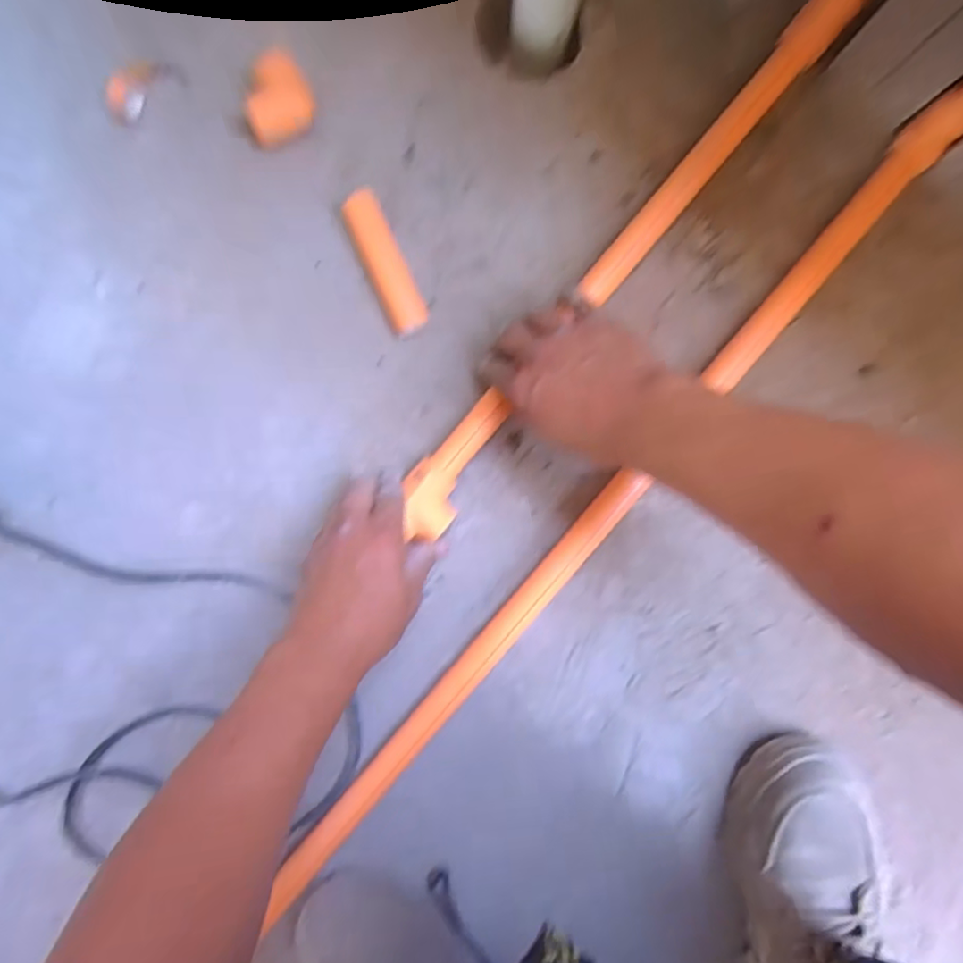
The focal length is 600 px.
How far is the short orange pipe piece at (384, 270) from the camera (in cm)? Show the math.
Edges: (351, 192), (415, 331)
Actual span ≈ 11.9 cm
Span in pixels = √((415 - 351)² + (331 - 192)²) = 153 px
Distance = focal length · actual span / span in pixels = 600 · 11.9 / 153 = 46.7 cm
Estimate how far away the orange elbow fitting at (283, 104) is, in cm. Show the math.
Edges: (276, 48), (275, 146)
Actual span ≈ 7.5 cm
Span in pixels = √((276 - 275)² + (146 - 48)²) = 98 px
Distance = focal length · actual span / span in pixels = 600 · 7.5 / 98 = 45.9 cm
